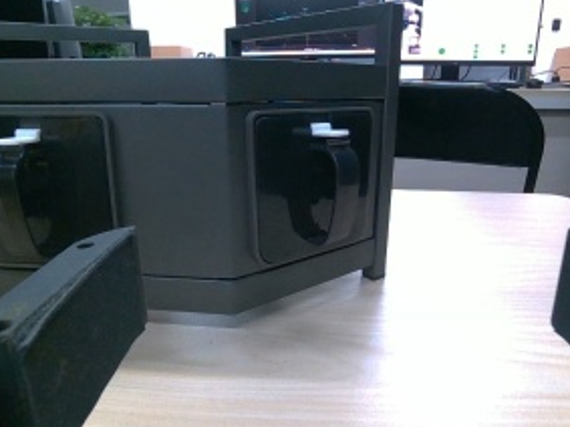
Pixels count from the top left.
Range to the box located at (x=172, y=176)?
It's about 178mm away.
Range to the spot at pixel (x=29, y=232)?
It's about 173mm away.
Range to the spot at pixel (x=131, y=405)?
It's about 153mm away.
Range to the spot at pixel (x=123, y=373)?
It's about 170mm away.
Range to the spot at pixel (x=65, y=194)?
It's about 183mm away.
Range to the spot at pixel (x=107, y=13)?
It's about 3634mm away.
